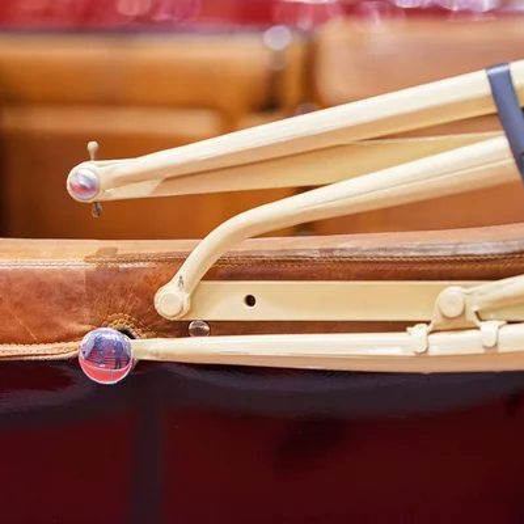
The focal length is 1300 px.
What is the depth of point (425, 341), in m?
0.838
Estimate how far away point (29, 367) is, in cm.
90.8
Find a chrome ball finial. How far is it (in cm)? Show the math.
Pixel: (106, 355)
Endpoints: (89, 333), (122, 379)
Span in the image = sqrt((122 - 89)^2 + (379 - 333)^2) = 57 px
Actual span: about 3.8 cm
Depth = focal length * actual span / span in the image = 1300 * 3.8 / 57 = 86.7 cm
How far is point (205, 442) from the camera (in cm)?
91.8
